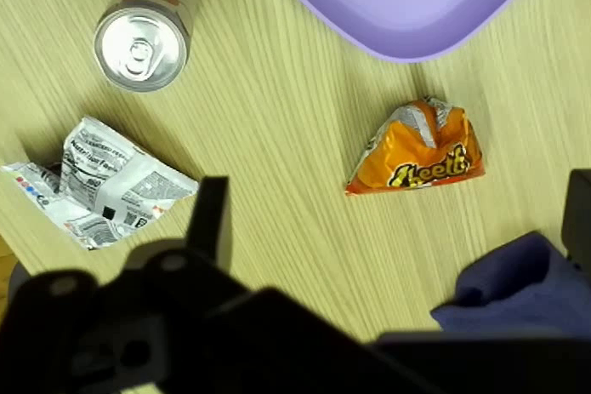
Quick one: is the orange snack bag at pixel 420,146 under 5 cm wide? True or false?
false
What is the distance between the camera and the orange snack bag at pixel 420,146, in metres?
about 0.452 m
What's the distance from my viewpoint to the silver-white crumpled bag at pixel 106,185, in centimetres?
about 50.0 cm
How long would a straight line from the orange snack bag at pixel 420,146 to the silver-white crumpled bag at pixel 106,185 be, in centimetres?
about 24.8 cm
